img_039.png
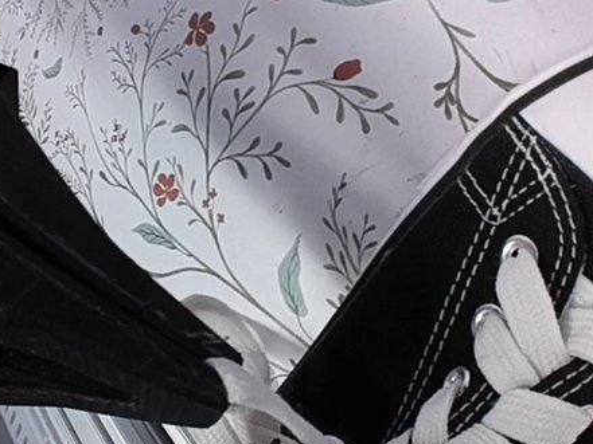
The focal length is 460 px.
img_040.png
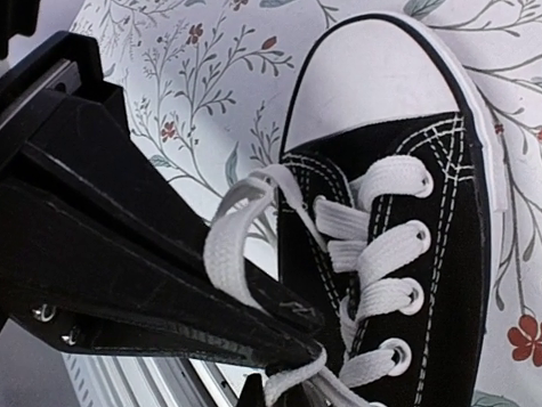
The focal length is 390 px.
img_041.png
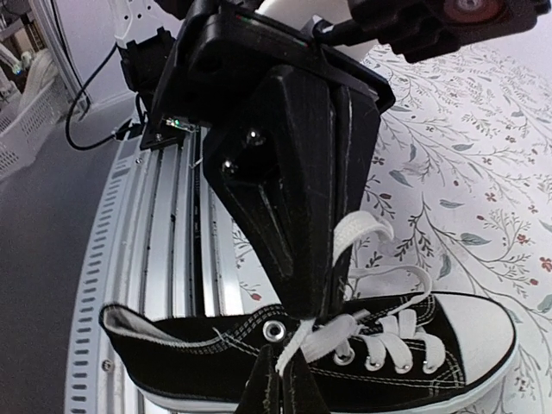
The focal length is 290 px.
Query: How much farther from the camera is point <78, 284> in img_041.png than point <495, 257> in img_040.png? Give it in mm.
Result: 145 millimetres
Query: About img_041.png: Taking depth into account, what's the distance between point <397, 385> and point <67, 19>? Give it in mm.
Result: about 786 millimetres
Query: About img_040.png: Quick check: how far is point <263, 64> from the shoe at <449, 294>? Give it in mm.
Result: about 168 millimetres
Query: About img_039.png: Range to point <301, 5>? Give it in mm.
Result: about 171 millimetres
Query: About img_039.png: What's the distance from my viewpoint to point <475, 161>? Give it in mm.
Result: about 107 millimetres
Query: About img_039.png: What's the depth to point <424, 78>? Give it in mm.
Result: about 145 millimetres
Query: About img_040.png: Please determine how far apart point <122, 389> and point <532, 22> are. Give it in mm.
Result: about 328 millimetres
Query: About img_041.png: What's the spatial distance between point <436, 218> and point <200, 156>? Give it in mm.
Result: about 287 millimetres
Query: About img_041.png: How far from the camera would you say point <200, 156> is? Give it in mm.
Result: about 370 millimetres
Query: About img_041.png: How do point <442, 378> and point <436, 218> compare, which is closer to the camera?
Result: point <442, 378>
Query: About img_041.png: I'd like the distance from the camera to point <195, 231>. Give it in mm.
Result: about 285 millimetres
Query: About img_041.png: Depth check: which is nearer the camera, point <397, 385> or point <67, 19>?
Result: point <397, 385>
